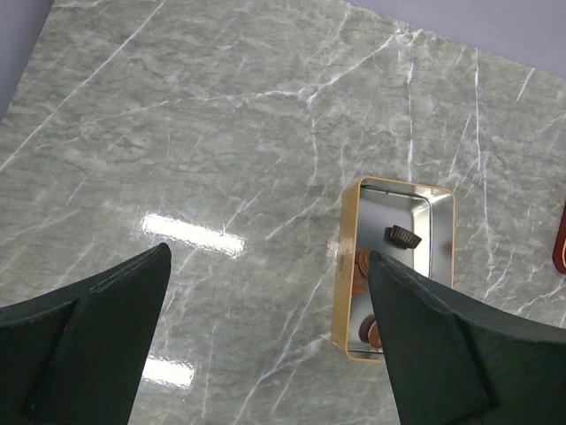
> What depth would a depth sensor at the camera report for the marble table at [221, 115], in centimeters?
41.0 centimetres
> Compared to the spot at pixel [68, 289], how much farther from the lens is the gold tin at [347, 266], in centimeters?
28.2 centimetres
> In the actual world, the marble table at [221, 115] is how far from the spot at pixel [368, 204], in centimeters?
20.6 centimetres
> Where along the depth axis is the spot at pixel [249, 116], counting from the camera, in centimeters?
41.6 centimetres
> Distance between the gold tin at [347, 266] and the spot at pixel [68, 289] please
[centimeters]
31.2 centimetres
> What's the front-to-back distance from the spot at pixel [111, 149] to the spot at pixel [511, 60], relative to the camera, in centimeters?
10.6 centimetres
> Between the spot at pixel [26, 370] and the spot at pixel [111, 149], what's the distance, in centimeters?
36.2 centimetres
